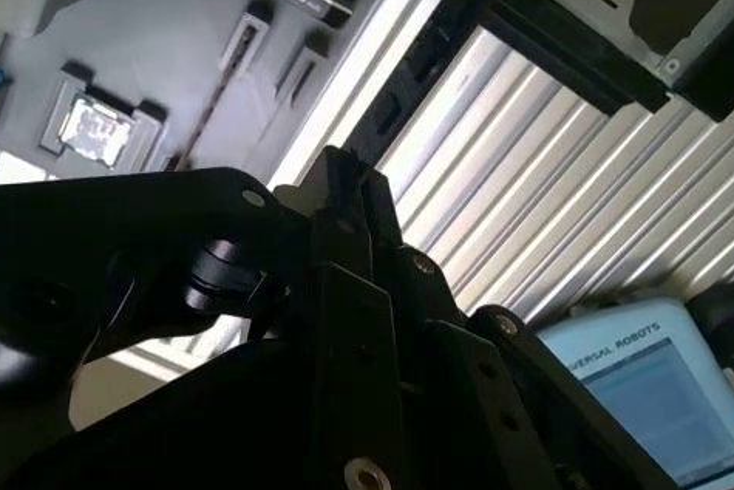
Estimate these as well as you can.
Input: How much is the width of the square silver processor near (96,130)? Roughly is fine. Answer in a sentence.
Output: The real width of the square silver processor near (96,130) is roughly 4 cm.
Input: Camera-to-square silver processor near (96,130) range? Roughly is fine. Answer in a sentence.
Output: Measured from the camera, the square silver processor near (96,130) is 36 cm away.
